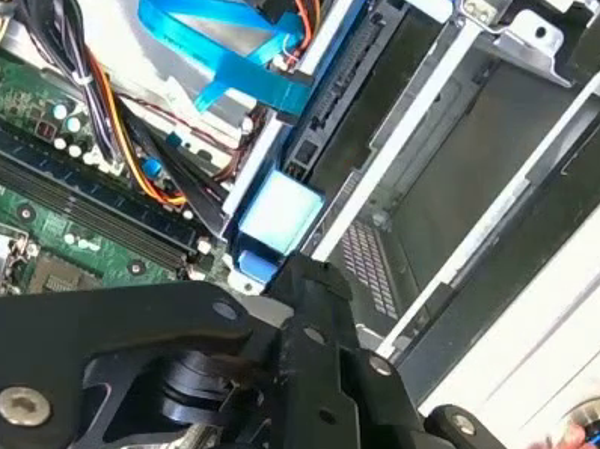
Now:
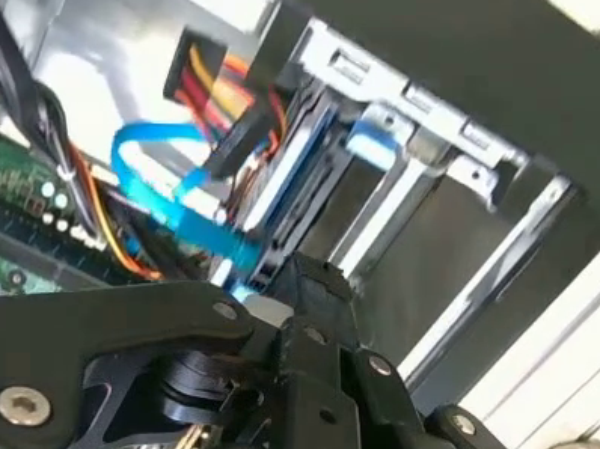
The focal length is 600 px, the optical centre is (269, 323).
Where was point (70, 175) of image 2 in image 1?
[86, 80]
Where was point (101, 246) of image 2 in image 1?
[117, 169]
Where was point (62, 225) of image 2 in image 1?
[75, 150]
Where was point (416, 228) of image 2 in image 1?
[449, 151]
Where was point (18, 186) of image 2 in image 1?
[29, 110]
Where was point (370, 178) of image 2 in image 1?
[423, 36]
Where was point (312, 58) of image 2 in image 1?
out of view
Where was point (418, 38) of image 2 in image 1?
out of view
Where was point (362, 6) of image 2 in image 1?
out of view
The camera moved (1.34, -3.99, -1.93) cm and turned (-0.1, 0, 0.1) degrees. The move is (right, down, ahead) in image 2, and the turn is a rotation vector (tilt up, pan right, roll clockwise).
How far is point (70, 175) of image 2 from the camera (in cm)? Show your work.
Match in image 1: (86, 80)
Lens distortion: small
With the camera's turn undone = (86, 80) rotated by (0.1, 0, -0.1) degrees = (85, 79)
Shift in y = 79 - 175 = -96 px
Pixels from centre = 79 - 323 = -244 px
Depth = (focal length * move down - pixels from centre * move ahead) / shift = (600 * (-3.99) - (-244) * (-1.93)) / (-96) = (-2394 - 470.92) / (-96) = -2864.92 / (-96) = 29.8 cm
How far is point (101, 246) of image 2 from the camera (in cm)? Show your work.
Match in image 1: (117, 169)
Lens distortion: small
With the camera's turn undone = (117, 169) rotated by (0.1, 0, -0.1) degrees = (117, 168)
Shift in y = 168 - 246 = -78 px
Pixels from centre = 168 - 323 = -155 px
Depth = (focal length * move down - pixels from centre * move ahead) / shift = (600 * (-3.99) - (-155) * (-1.93)) / (-78) = (-2394 - 299.15) / (-78) = -2693.15 / (-78) = 34.5 cm
